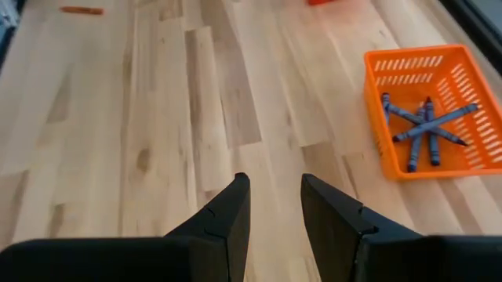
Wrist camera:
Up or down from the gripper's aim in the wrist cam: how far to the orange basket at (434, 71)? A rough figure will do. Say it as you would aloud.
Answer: Twenty-seven millimetres up.
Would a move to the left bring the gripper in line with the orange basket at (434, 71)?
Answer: Nope.
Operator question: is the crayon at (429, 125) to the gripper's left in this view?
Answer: Nope.
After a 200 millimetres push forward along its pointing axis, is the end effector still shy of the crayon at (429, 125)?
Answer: Nope.
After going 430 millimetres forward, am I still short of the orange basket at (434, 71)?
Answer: Nope.
